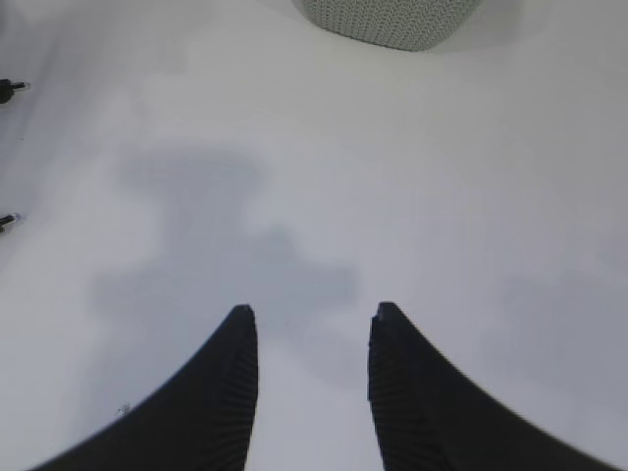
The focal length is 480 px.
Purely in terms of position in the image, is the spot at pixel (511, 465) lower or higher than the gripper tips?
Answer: lower
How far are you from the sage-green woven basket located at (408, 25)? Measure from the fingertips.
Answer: around 292 mm
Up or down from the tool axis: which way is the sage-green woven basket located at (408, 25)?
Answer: up
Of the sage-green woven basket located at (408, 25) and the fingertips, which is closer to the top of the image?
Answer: the sage-green woven basket located at (408, 25)
